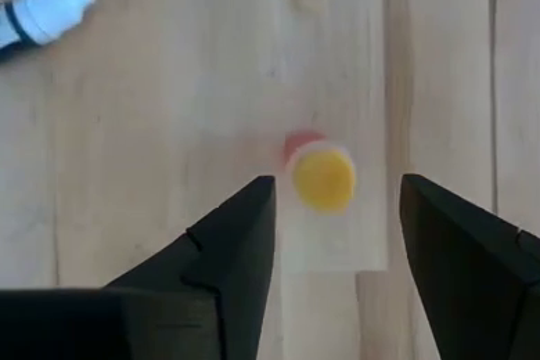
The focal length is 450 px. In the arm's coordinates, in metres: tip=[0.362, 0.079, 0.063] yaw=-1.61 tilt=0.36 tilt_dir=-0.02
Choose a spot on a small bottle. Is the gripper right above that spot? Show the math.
Small bottle: at (25, 22)
Going straight down, the gripper lands at: (332, 168)
Error right in the image: about -0.109 m
Error up in the image: about 0.054 m
Image right, in the arm's axes = (cos(yaw), sin(yaw)) = (cos(-1.61), sin(-1.61)) = (-0.039, -0.999)
Image up, in the arm's axes = (-sin(yaw), cos(yaw)) = (0.999, -0.039)
Move = error right * image right + error up * image up = -0.109 * (-0.039, -0.999) + 0.054 * (0.999, -0.039) = (0.058, 0.107) m
Goal = tip + move = (0.362, 0.079) + (0.058, 0.107) = (0.420, 0.186) m
Distance to move = sqrt(0.058^2 + 0.107^2) = 0.122 m
Lined up (within 0.02 m)? 0.122 >= 0.02, so no
